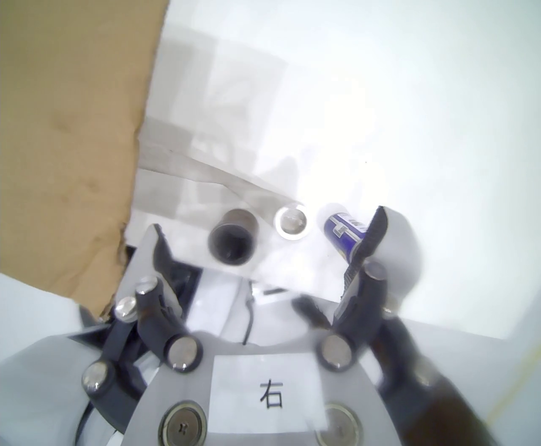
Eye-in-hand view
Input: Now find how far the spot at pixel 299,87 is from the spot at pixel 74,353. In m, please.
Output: ~0.591 meters
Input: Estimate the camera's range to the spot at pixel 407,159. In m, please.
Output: ~0.259 meters
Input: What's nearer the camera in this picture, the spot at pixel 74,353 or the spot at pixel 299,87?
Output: the spot at pixel 299,87
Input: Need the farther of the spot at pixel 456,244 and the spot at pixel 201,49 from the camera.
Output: the spot at pixel 456,244
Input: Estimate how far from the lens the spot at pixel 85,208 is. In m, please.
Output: ~0.112 meters
